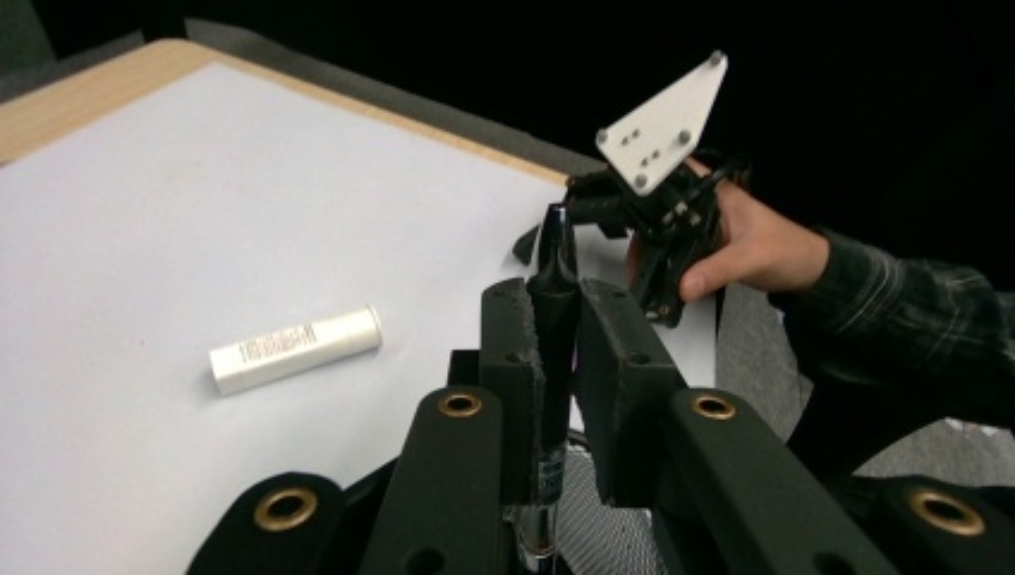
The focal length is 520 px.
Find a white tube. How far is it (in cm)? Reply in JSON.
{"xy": [290, 350], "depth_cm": 28.0}
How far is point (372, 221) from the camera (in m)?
0.394
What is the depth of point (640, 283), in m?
0.324
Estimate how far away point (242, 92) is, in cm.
47.4
